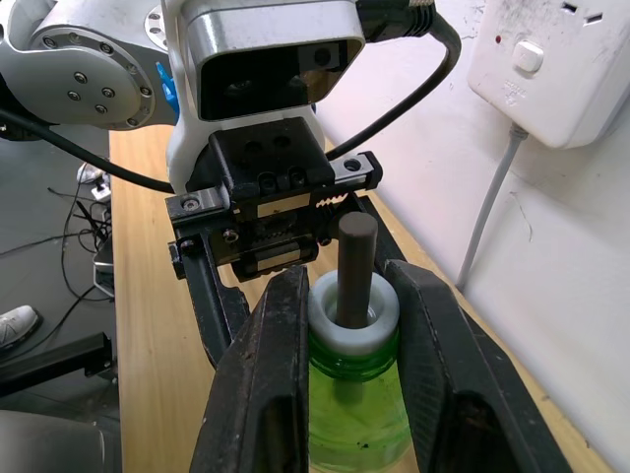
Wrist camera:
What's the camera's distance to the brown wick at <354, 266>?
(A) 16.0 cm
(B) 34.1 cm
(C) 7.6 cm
C
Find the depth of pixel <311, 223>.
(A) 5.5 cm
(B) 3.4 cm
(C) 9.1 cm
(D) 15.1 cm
D
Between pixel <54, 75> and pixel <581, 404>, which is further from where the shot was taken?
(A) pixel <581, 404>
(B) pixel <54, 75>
A
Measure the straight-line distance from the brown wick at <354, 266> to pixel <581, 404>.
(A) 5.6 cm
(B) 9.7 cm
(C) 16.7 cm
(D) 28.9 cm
D
